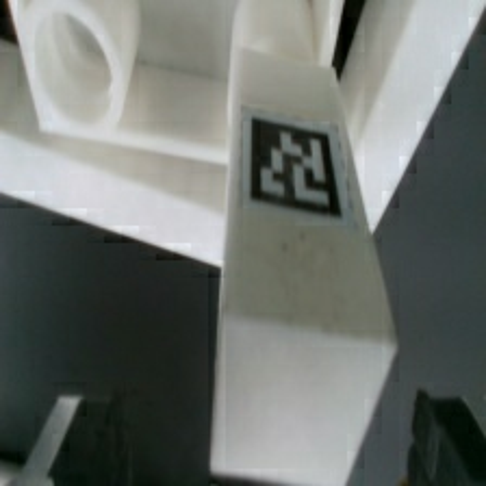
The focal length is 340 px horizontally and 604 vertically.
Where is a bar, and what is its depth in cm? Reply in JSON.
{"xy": [293, 239], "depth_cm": 6.8}
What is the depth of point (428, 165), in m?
0.167
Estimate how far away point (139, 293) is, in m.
0.218
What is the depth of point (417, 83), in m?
0.114
